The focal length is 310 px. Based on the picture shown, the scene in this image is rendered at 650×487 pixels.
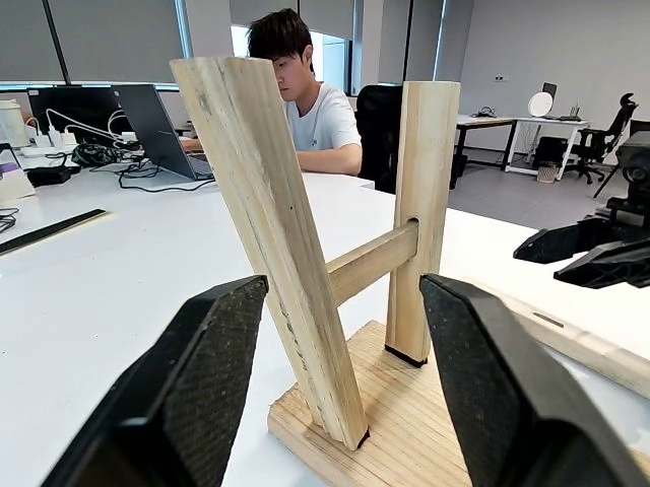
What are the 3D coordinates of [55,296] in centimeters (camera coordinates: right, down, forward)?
(-31.5, 3.9, 34.7)

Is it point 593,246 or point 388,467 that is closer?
point 388,467

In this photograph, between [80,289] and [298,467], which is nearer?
[298,467]

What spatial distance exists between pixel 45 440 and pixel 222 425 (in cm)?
23.7

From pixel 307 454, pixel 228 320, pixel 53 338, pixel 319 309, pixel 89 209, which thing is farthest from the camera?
pixel 89 209

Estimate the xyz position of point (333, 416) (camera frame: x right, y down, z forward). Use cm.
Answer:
(0.0, 8.7, 17.4)

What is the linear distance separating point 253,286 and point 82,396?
24.9 cm

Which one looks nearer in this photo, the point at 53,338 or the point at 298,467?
the point at 298,467

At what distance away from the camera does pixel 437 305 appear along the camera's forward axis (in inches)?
3.39

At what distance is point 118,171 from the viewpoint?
33.06 inches

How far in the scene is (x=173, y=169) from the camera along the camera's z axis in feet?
2.739

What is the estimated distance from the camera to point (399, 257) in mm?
194

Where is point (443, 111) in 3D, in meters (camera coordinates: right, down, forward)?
(0.058, -0.080, 0.163)

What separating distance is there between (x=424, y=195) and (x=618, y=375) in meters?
0.256

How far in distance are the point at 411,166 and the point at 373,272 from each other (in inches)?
2.63

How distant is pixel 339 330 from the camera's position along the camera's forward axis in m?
0.154

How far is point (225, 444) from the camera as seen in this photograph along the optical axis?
0.232 ft

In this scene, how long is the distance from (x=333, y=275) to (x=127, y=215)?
22.84 inches

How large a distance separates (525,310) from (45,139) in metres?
1.250

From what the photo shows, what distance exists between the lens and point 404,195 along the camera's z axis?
194 mm

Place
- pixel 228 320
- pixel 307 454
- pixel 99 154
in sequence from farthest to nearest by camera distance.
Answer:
pixel 99 154 > pixel 307 454 > pixel 228 320

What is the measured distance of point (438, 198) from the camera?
18.6 cm

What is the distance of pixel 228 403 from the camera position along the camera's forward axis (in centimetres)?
7.1
